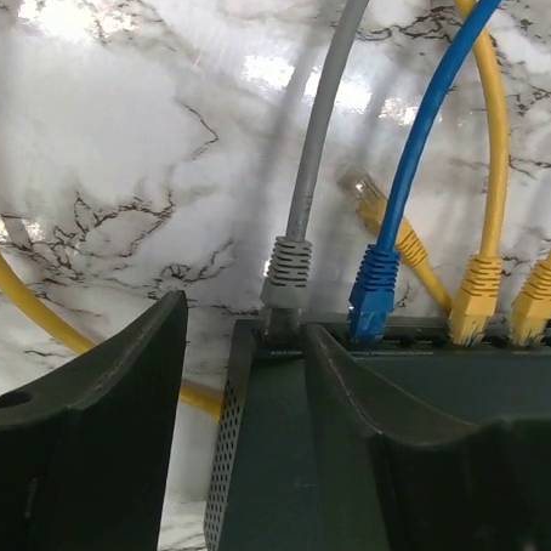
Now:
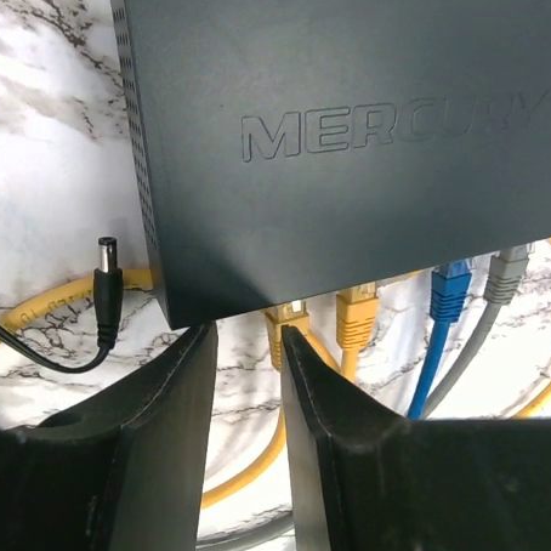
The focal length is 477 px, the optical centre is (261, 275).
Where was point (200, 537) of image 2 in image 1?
hidden
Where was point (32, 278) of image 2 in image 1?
[41, 188]
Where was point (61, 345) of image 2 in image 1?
[68, 264]
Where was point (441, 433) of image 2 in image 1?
on the gripper
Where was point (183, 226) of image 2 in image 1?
moved
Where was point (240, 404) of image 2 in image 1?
hidden
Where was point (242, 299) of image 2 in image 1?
moved
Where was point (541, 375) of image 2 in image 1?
out of view
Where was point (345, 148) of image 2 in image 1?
moved
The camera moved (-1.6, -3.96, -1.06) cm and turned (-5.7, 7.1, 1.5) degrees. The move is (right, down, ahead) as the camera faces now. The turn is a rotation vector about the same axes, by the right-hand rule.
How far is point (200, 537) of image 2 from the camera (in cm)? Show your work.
Same point in image 1: hidden, so can't triangulate
Depth by eye: about 23.0 cm
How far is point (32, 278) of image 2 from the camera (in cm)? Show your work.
Same point in image 1: (41, 188)
Lens distortion: small
With the camera's turn undone = (41, 188) rotated by (5.7, -7.1, -1.5) degrees = (-45, 137)
Disparity in y = 137 - 278 = -141 px
Pixels from centre = 137 - 275 = -138 px
Depth = (focal length * move down - pixels from centre * move ahead) / disparity = (477 * (-3.96) - (-138) * (-1.06)) / (-141) = (-1888.92 - 146.28) / (-141) = -2035.2 / (-141) = 14.4 cm
